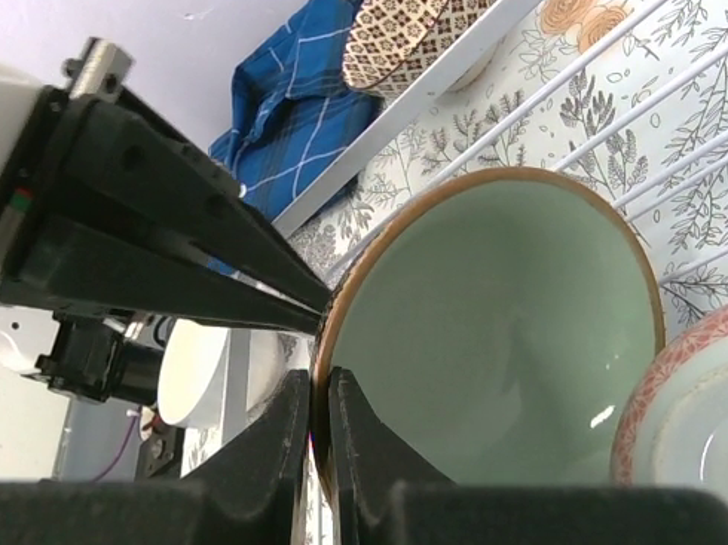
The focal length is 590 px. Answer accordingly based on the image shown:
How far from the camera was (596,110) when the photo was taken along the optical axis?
0.964ft

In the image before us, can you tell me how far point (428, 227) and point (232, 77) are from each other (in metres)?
0.533

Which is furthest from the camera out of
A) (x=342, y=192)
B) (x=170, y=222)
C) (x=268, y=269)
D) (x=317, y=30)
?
(x=317, y=30)

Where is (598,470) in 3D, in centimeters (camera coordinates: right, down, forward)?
(7.4, 6.3, 18.6)

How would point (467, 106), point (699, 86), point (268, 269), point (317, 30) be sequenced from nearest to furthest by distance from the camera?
point (268, 269) < point (699, 86) < point (467, 106) < point (317, 30)

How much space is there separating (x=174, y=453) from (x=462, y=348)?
1.481 feet

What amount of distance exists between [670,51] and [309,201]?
17.6 cm

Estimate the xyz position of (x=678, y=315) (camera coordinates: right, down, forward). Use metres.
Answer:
(0.116, 0.016, 0.222)

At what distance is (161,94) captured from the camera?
0.691 m

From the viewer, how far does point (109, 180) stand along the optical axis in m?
0.151

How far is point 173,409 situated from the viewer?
1.409 feet

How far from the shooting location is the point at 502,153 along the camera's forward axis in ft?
1.102

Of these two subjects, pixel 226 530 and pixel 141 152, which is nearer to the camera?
pixel 226 530

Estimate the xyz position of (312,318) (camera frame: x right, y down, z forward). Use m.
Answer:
(-0.018, 0.016, 0.203)

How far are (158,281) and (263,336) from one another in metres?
0.244

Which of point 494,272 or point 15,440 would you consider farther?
point 15,440

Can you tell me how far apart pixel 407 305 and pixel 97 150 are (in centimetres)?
9.2

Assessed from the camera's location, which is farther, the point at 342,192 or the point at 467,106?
the point at 342,192

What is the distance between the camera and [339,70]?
1.646ft

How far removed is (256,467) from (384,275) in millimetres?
81

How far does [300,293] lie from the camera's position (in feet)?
0.653

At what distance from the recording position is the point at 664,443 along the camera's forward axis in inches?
5.06

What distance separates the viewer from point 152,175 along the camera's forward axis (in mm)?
161
